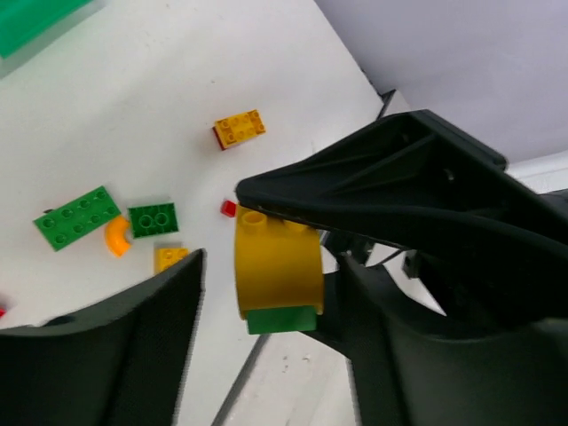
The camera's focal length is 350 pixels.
Prompt: Project the centers of the yellow brick near (240, 129) and the green square brick near (153, 220) onto the image's horizontal axis. Which end of the resulting interval, right or left, comes from the green square brick near (153, 220)? Return JSON.
Response: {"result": "left"}

Prompt: If you packed items into a bag while scanning the picture left to right, would the yellow brick near (240, 129) go in after the long green brick near (77, 217)? Return JSON.
Response: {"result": "yes"}

Prompt: After a vertical flip of this frame, where would the green square brick near (153, 220) appear: right or left? Return JSON.
Response: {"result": "left"}

